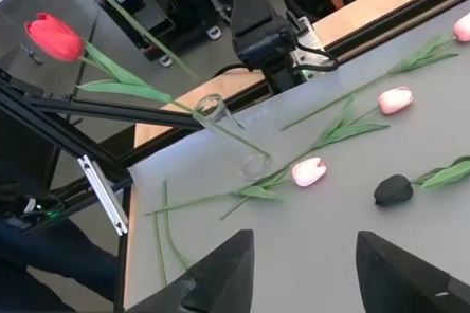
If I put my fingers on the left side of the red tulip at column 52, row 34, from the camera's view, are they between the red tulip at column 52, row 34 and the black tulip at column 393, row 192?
no
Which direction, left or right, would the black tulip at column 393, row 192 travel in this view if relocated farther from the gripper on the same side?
right
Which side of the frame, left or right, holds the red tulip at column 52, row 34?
left
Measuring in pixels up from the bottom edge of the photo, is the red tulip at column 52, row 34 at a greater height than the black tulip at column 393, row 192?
yes
